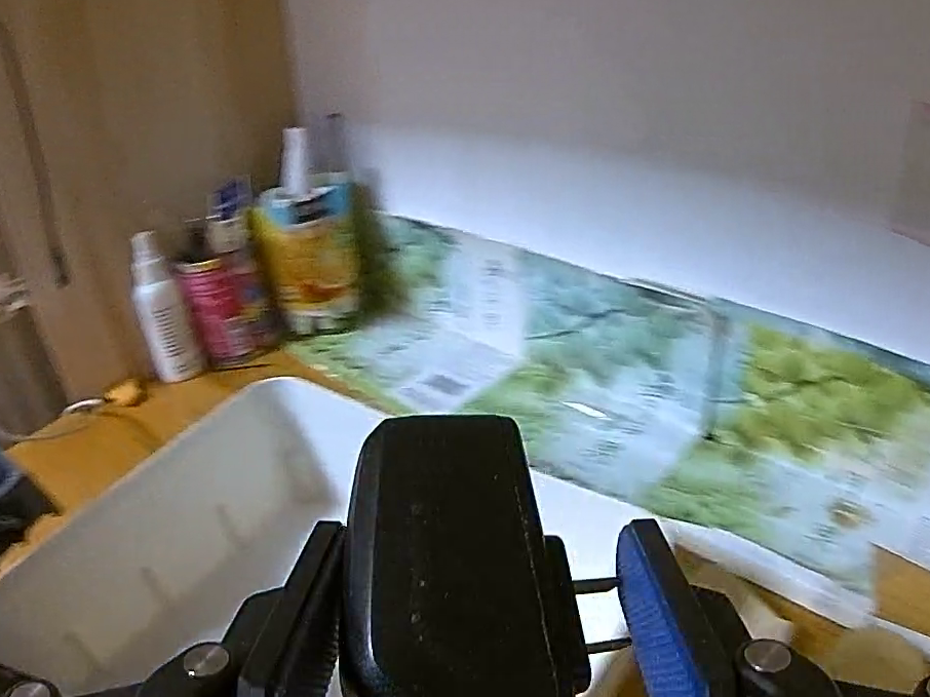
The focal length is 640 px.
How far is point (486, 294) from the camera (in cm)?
50.1
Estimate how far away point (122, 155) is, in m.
0.441
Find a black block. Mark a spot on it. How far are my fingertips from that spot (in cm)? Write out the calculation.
Where the fingertips would meet: at (494, 545), depth ≈ 12.9 cm
Black block: at (455, 571), depth ≈ 9.7 cm
Forward = object depth - fingertip depth = 9.7 - 12.9 = -3.2 cm
Right of the fingertips ≈ -0.6 cm
Down from the fingertips ≈ -0.5 cm
Total distance = sqrt(forward^2 + right^2 + down^2) = sqrt((-3.2)^2 + (-0.6)^2 + (-0.5)^2) = 3.3 cm
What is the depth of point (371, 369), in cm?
51.0
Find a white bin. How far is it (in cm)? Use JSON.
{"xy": [234, 519], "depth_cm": 33.8}
